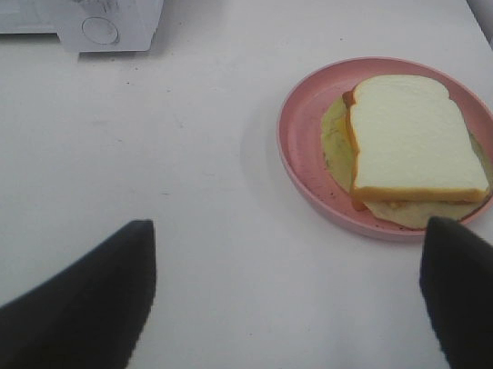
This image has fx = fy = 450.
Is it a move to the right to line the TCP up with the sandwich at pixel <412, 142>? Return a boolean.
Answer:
True
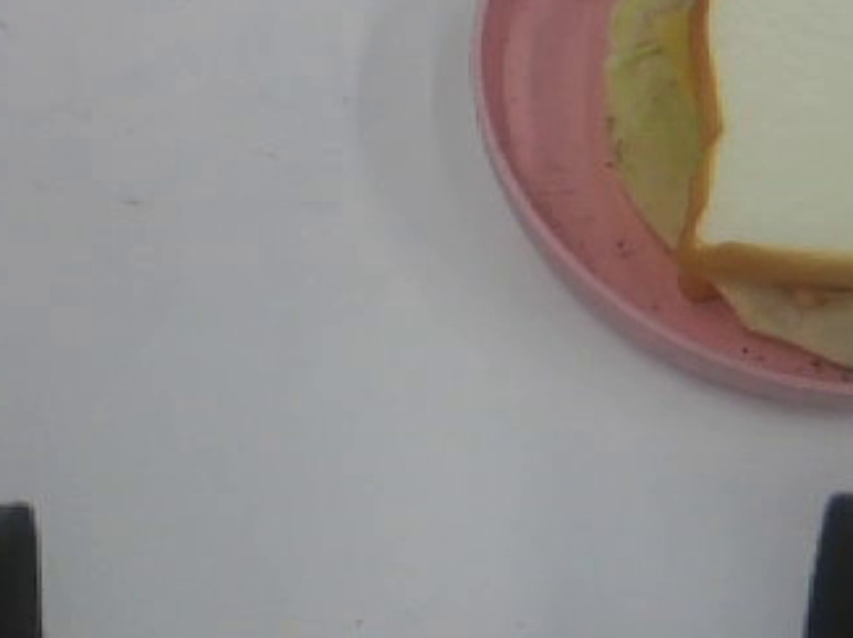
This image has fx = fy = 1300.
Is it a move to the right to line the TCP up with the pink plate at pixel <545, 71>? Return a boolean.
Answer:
True
